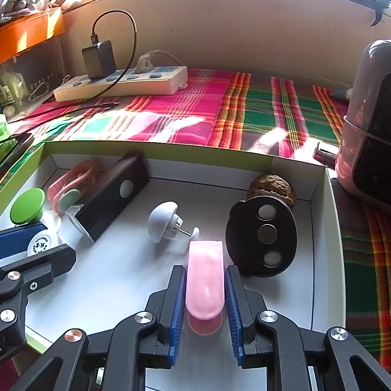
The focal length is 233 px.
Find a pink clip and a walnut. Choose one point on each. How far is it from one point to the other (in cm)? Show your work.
Pink clip: pixel (205, 282), depth ≈ 10.4 cm
Walnut: pixel (273, 188), depth ≈ 13.7 cm
Gap in the image plane ≈ 6.3 cm
Depth gap = 13.7 - 10.4 = 3.3 cm
Distance = √(gap in the image plane² + depth gap²) = √(6.3² + 3.3²) = 7.1 cm
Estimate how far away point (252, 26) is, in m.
0.322
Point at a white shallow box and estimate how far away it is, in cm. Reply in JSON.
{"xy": [325, 264], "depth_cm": 11.5}
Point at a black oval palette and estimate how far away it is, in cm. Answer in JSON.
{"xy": [261, 237], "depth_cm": 12.0}
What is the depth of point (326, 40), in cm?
29.5
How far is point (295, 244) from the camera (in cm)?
12.1
